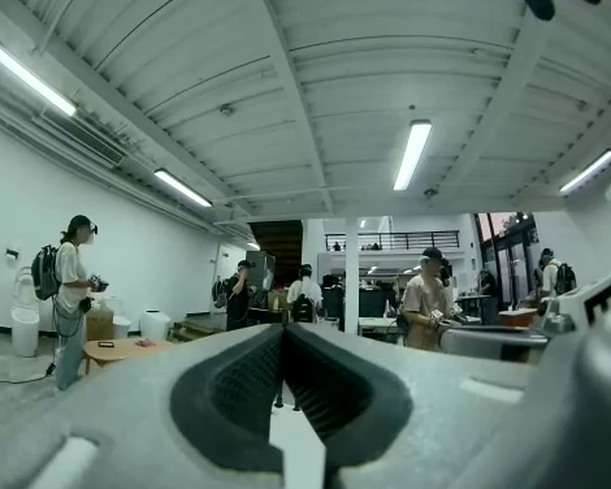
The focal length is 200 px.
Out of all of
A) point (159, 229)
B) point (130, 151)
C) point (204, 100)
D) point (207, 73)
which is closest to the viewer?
point (207, 73)

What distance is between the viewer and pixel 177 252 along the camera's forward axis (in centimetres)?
383.4

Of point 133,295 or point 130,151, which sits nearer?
point 130,151

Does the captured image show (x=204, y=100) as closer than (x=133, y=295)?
Yes

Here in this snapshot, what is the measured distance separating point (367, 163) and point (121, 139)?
337.4cm

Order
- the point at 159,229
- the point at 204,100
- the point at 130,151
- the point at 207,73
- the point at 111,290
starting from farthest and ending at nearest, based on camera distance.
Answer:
the point at 159,229 → the point at 111,290 → the point at 130,151 → the point at 204,100 → the point at 207,73

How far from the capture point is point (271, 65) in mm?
1190

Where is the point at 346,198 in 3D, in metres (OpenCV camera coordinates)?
(0.756, -0.836, 3.502)

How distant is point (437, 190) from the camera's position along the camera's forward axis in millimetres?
2371

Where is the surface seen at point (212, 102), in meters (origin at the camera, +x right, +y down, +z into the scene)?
(-0.881, -1.381, 1.489)

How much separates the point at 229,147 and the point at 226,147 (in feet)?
0.120

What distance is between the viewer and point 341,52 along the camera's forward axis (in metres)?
1.085

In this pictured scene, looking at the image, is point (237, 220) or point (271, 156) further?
point (237, 220)

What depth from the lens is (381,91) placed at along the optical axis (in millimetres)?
1407

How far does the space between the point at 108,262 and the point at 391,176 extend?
15.463 feet

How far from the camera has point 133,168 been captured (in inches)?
96.21

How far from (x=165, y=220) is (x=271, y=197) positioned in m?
2.317

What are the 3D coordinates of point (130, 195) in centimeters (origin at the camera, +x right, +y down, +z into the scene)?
(-305.5, -81.6, 260.2)

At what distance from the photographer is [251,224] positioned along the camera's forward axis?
4590 millimetres

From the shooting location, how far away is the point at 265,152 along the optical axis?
2313mm

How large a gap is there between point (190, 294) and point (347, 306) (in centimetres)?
361.5

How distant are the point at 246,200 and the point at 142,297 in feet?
9.183

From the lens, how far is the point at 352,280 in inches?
129.22
